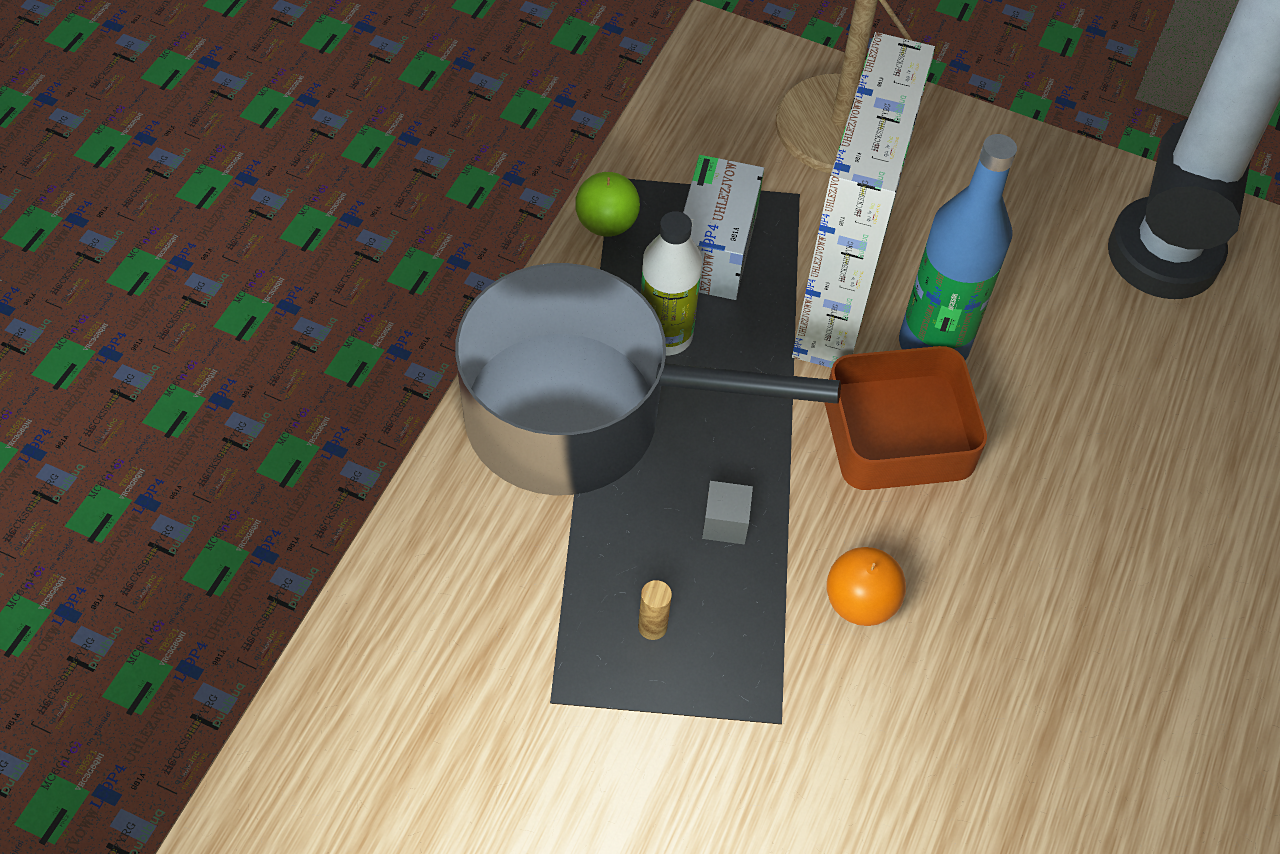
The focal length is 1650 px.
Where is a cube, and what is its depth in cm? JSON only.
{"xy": [727, 512], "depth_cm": 156.3}
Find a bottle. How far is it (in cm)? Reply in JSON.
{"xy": [962, 257], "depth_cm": 156.0}
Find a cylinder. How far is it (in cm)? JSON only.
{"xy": [654, 609], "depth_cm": 148.0}
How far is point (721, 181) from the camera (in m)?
1.735
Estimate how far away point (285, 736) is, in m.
1.470
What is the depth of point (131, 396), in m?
2.422
